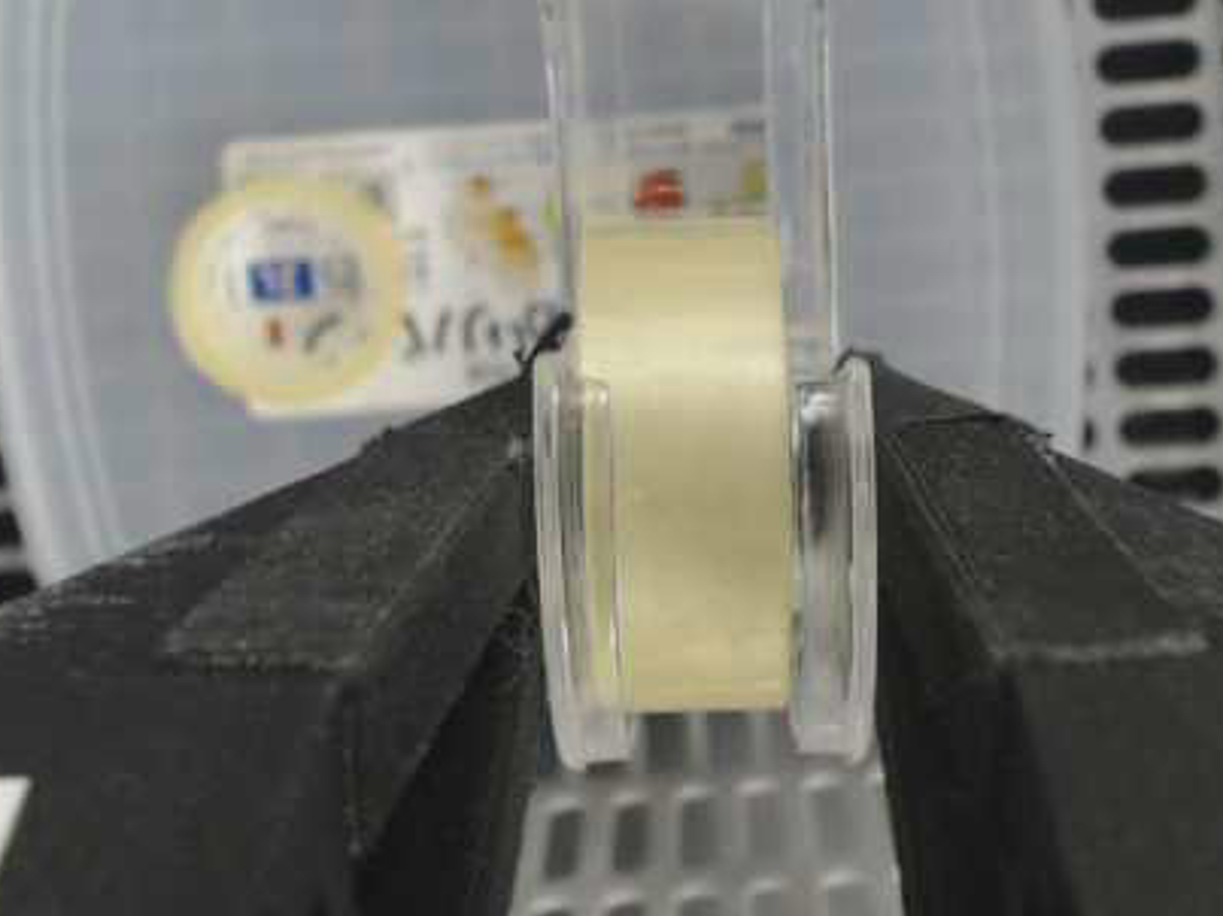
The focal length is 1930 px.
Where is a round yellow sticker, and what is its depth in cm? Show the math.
Location: (286, 292)
Endpoints: (171, 291), (402, 291)
Span in the image = 402 - 171 = 231 px
Real span ≈ 4.2 cm
Distance = focal length * real span / span in the image = 1930 * 4.2 / 231 = 35.1 cm
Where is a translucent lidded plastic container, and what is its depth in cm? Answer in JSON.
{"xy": [113, 156], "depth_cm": 36.4}
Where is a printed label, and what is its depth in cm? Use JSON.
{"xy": [465, 232], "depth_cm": 36.9}
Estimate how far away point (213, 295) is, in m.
0.359
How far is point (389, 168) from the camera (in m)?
0.366
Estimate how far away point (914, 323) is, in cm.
37.7
